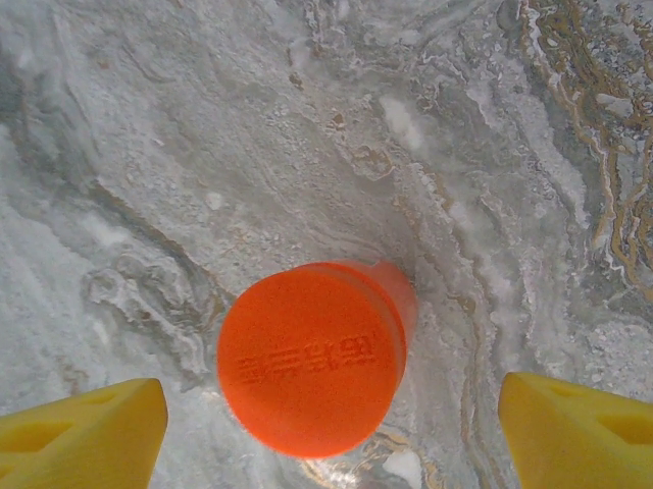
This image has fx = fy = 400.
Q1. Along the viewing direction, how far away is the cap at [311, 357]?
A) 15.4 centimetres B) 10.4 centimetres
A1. B

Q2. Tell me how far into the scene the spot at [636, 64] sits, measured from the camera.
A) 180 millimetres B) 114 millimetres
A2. A

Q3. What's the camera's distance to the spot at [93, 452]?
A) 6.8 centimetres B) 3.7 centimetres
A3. A

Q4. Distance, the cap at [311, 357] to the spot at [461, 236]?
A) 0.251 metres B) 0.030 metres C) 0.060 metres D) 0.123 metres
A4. D

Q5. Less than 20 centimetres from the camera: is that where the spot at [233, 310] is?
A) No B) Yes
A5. B

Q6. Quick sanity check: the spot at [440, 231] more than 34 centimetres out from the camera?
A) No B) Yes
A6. A

